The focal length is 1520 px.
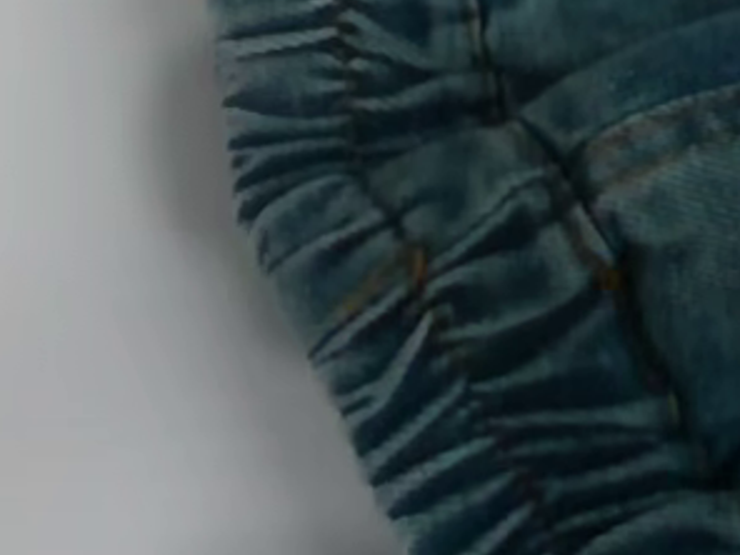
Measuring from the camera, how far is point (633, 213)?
22.9 cm

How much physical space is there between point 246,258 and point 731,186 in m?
0.08

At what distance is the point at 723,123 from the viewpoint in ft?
0.75

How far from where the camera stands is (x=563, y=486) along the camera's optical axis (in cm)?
22.5

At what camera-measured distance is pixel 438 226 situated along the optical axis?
232mm

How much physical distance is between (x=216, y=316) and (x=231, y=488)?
0.088ft

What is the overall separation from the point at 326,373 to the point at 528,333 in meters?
0.03

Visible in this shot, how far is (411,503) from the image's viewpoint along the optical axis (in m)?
0.23

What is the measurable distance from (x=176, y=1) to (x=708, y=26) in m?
0.09

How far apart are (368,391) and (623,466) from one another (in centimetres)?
3.9

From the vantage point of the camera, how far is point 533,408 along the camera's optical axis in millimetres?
227

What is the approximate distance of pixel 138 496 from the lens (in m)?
0.23

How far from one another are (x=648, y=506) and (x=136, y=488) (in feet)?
0.25

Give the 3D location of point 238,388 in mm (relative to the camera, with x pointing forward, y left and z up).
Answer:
(235, 20, -17)

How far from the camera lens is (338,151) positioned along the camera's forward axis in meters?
0.24

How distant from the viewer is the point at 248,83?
238 mm

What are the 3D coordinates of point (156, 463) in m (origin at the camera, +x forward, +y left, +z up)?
(0.231, 0.032, -0.028)

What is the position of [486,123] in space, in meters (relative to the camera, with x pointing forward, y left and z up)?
(0.239, -0.018, 0.024)
